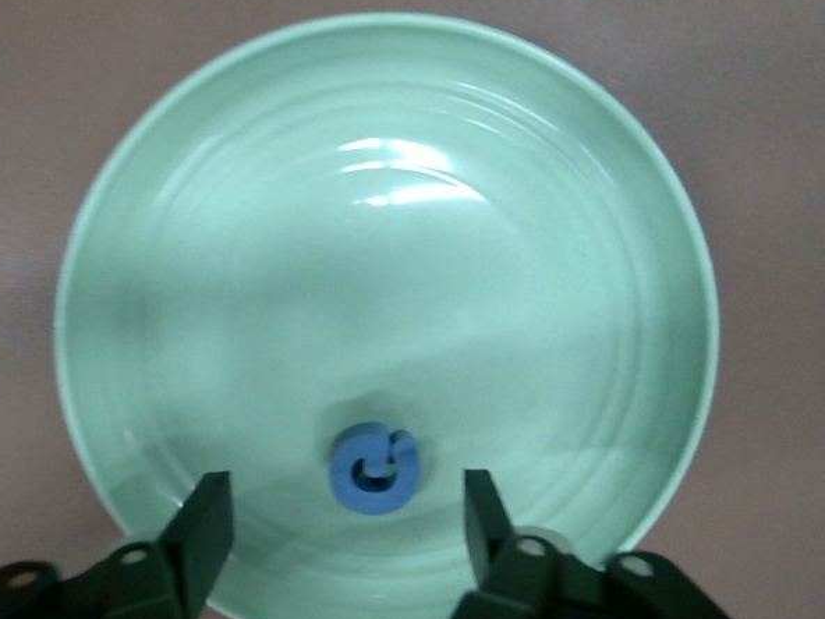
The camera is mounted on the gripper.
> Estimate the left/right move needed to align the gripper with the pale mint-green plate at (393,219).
Right by 15 mm
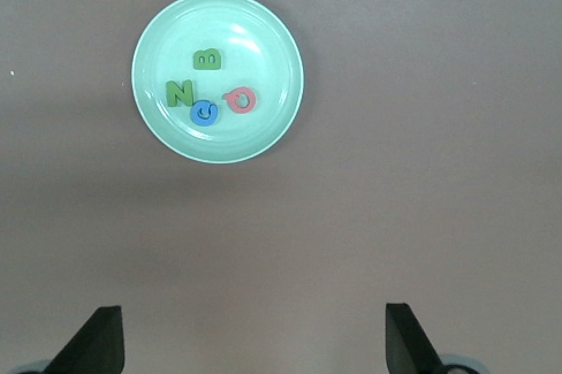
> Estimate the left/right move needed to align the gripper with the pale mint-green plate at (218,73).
Left by 64 mm
